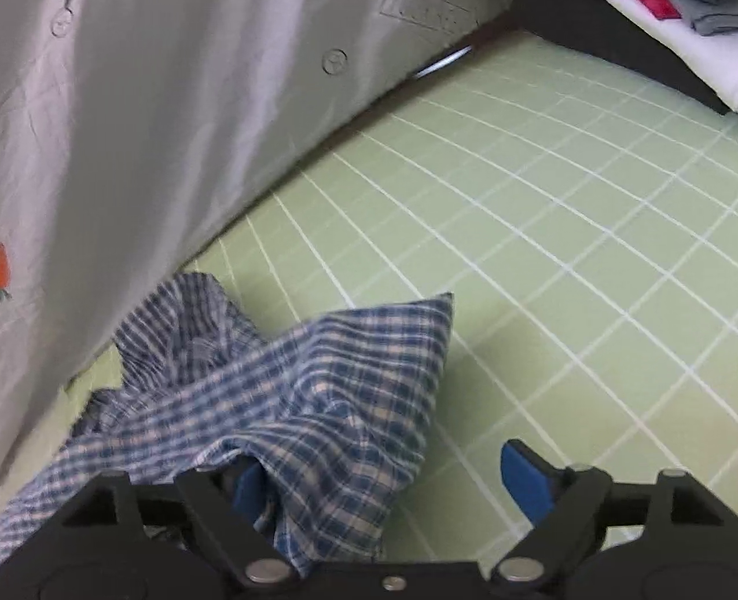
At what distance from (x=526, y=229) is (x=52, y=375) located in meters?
0.555

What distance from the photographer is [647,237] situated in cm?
22.2

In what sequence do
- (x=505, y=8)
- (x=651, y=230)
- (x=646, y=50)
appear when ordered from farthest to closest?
(x=505, y=8)
(x=646, y=50)
(x=651, y=230)

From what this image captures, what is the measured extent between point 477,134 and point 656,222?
0.184 metres

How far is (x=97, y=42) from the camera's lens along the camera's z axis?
285 mm

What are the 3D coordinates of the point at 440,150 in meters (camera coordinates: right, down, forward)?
(0.061, -0.133, 0.363)

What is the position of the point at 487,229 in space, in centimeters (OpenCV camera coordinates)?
(7.9, -4.9, 28.5)

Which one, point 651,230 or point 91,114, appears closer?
point 651,230

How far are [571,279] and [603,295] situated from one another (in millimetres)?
22

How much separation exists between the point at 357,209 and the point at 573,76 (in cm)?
25.7

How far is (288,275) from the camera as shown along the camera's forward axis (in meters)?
0.352

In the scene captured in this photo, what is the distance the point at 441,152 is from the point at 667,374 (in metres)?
0.264

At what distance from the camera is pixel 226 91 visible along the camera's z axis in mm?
366

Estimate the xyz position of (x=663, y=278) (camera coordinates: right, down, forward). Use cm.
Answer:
(16.4, -1.5, 20.2)

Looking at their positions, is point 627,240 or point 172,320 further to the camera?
point 172,320

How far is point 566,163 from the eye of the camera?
289mm

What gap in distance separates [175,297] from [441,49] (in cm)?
37.3

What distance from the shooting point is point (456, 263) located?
27.8cm

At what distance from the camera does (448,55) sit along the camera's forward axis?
1.479 feet

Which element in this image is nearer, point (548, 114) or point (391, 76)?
point (548, 114)

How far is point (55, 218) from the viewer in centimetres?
35.6

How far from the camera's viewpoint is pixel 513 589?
0.156ft

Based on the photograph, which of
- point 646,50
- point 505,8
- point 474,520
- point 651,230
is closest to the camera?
point 474,520
